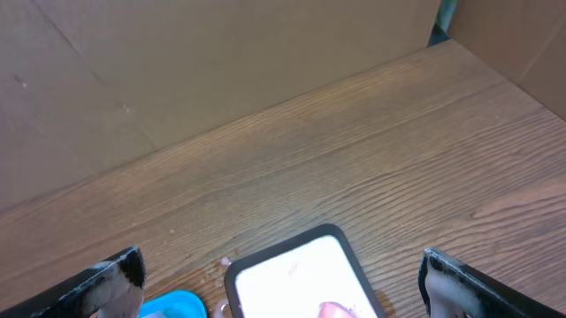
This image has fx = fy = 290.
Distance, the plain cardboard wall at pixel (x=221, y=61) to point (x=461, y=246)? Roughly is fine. Estimated: 50 centimetres.
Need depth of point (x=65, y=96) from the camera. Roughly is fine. Roughly 48 centimetres.
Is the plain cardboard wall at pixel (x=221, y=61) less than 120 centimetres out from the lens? Yes.
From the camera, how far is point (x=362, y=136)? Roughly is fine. It's 56 centimetres away.
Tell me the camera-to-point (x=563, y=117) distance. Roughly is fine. About 51 centimetres.
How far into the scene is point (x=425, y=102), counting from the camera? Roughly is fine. Looks like 58 centimetres.
